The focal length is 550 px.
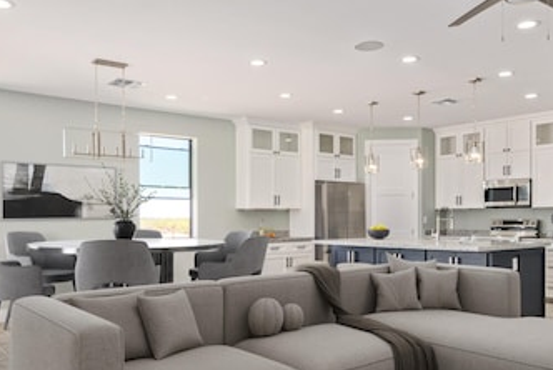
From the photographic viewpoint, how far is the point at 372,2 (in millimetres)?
3620

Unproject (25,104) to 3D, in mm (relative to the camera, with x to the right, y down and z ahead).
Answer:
(-2814, -900, 6343)

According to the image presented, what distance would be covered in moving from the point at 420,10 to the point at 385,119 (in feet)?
14.0

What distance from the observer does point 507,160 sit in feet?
25.4

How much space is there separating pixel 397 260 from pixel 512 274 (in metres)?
0.78

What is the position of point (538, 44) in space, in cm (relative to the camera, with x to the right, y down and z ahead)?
(218, -116, 448)

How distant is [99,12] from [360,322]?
271cm

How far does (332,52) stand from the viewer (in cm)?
474

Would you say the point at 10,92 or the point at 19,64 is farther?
the point at 10,92

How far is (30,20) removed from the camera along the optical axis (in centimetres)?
403

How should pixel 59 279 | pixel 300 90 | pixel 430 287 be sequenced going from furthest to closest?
pixel 300 90 > pixel 59 279 > pixel 430 287

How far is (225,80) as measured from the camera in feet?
18.9

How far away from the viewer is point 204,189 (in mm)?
7646

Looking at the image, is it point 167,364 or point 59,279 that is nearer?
point 167,364

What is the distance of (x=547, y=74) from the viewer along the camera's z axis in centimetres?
540

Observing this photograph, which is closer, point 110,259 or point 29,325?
point 29,325

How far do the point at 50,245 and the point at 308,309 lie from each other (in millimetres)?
2606

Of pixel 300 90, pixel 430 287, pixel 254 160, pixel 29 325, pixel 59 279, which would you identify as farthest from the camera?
pixel 254 160

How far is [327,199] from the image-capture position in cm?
828

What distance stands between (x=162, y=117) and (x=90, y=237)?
1.82m

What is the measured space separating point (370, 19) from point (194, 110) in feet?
12.7

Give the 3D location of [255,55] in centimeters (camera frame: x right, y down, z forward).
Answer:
(-18, -113, 488)

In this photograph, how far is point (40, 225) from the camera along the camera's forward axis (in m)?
6.37
